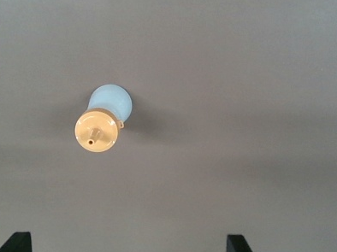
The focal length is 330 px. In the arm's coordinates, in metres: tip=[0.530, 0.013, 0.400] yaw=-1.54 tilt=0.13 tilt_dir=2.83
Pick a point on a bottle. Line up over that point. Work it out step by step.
Bottle: pixel (98, 128)
Spot straight below the gripper: (154, 100)
Gap right in the picture: about -0.063 m
Gap up in the picture: about -0.005 m
Picture right, in the arm's axes = (cos(yaw), sin(yaw)) = (cos(-1.54), sin(-1.54)) = (0.031, -1.000)
Picture up, in the arm's axes = (-sin(yaw), cos(yaw)) = (1.000, 0.031)
Move = gap right * picture right + gap up * picture up = -0.063 * (0.031, -1.000) + (-0.005) * (1.000, 0.031) = (-0.007, 0.063) m
New position = tip + move = (0.530, 0.013) + (-0.007, 0.063) = (0.523, 0.076) m
Length of the move = sqrt((-0.007)^2 + 0.063^2) = 0.063 m
Lined up to begin with (within 0.02 m)? 0.063 >= 0.02, so no
